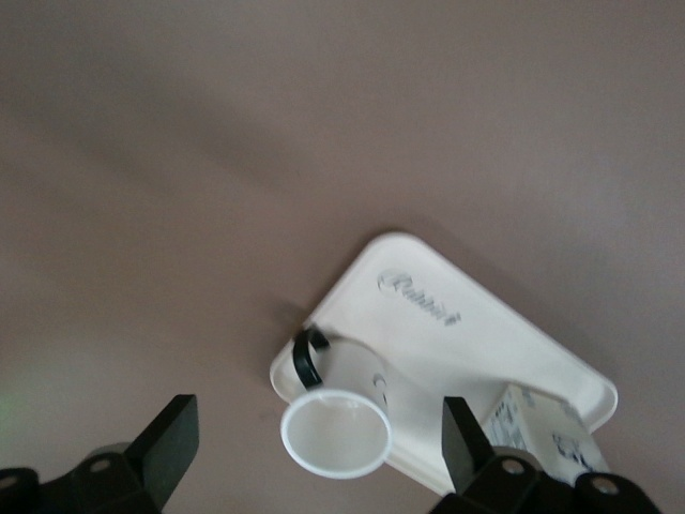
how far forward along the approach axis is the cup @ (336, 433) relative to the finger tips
0.227 metres.
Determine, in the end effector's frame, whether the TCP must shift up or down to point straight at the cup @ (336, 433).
Down.
